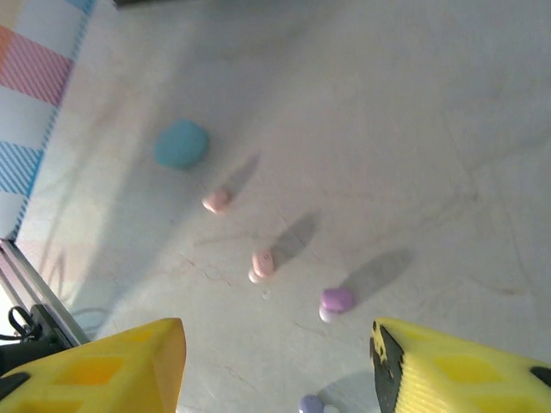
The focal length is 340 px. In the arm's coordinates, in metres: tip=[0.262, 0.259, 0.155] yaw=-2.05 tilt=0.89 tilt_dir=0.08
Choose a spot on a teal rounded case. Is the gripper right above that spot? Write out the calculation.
Teal rounded case: at (181, 143)
Spot straight below the gripper: (403, 312)
Error right in the image: about -0.180 m
Error up in the image: about 0.153 m
Image right, in the arm's axes = (cos(yaw), sin(yaw)) = (cos(-2.05), sin(-2.05)) = (-0.461, -0.887)
Image up, in the arm's axes = (-sin(yaw), cos(yaw)) = (0.887, -0.461)
Move = error right * image right + error up * image up = -0.180 * (-0.461, -0.887) + 0.153 * (0.887, -0.461) = (0.219, 0.089) m
Target = tip + move = (0.262, 0.259) + (0.219, 0.089) = (0.481, 0.348) m
Length of the move = sqrt(0.219^2 + 0.089^2) = 0.236 m
Lined up (within 0.02 m)? 0.236 >= 0.02, so no
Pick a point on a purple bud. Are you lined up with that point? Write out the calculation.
Purple bud: at (336, 299)
Spot straight below the gripper: (403, 312)
Error right in the image: about -0.038 m
Error up in the image: about 0.008 m
Image right, in the arm's axes = (cos(yaw), sin(yaw)) = (cos(-2.05), sin(-2.05)) = (-0.461, -0.887)
Image up, in the arm's axes = (-sin(yaw), cos(yaw)) = (0.887, -0.461)
Move = error right * image right + error up * image up = -0.038 * (-0.461, -0.887) + 0.008 * (0.887, -0.461) = (0.025, 0.030) m
Target = tip + move = (0.262, 0.259) + (0.025, 0.030) = (0.287, 0.289) m
Length of the move = sqrt(0.025^2 + 0.030^2) = 0.039 m
Lined up (within 0.02 m)? 0.039 >= 0.02, so no
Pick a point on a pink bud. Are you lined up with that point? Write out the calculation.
Pink bud: at (263, 263)
Spot straight below the gripper: (403, 312)
Error right in the image: about -0.098 m
Error up in the image: about 0.036 m
Image right, in the arm's axes = (cos(yaw), sin(yaw)) = (cos(-2.05), sin(-2.05)) = (-0.461, -0.887)
Image up, in the arm's axes = (-sin(yaw), cos(yaw)) = (0.887, -0.461)
Move = error right * image right + error up * image up = -0.098 * (-0.461, -0.887) + 0.036 * (0.887, -0.461) = (0.077, 0.070) m
Target = tip + move = (0.262, 0.259) + (0.077, 0.070) = (0.339, 0.329) m
Length of the move = sqrt(0.077^2 + 0.070^2) = 0.104 m
Lined up (within 0.02 m)? 0.104 >= 0.02, so no
